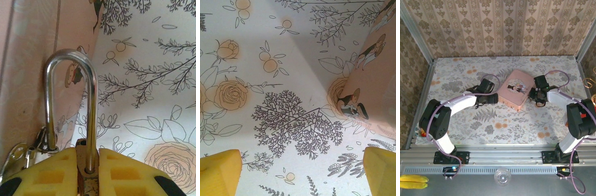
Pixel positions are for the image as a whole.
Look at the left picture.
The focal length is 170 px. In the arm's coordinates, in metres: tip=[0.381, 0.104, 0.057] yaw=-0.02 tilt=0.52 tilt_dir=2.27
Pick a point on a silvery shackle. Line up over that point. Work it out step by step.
Silvery shackle: pixel (93, 96)
Spot straight below the gripper: (106, 134)
Offset right in the image ≈ 0.008 m (as if seen from straight overhead; perspective puts the point's pixel left of the landing spot)
Offset up in the image ≈ 0.034 m
Image right, in the arm's axes = (cos(yaw), sin(yaw)) = (cos(-0.02), sin(-0.02)) = (1.000, -0.020)
Image up, in the arm's axes = (-sin(yaw), cos(yaw)) = (0.020, 1.000)
Move = offset right × image right + offset up × image up = 0.008 × (1.000, -0.020) + 0.034 × (0.020, 1.000) = (0.009, 0.034) m
Target = tip + move = (0.381, 0.104) + (0.009, 0.034) = (0.390, 0.138) m
Distance to move = √(0.009² + 0.034²) = 0.035 m
Lined up already (within 0.02 m)? 0.035 ≥ 0.02, so no
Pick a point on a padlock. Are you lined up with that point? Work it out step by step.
Padlock: pixel (81, 159)
Spot straight below the gripper: (106, 134)
Offset right in the image ≈ 0.001 m
Offset up in the image ≈ 0.004 m
Image right, in the arm's axes = (cos(yaw), sin(yaw)) = (cos(-0.02), sin(-0.02)) = (1.000, -0.020)
Image up, in the arm's axes = (-sin(yaw), cos(yaw)) = (0.020, 1.000)
Move = offset right × image right + offset up × image up = 0.001 × (1.000, -0.020) + 0.004 × (0.020, 1.000) = (0.001, 0.004) m
Target = tip + move = (0.381, 0.104) + (0.001, 0.004) = (0.382, 0.108) m
Distance to move = √(0.001² + 0.004²) = 0.004 m
Lined up (within 0.02 m)? 0.004 < 0.02, so yes
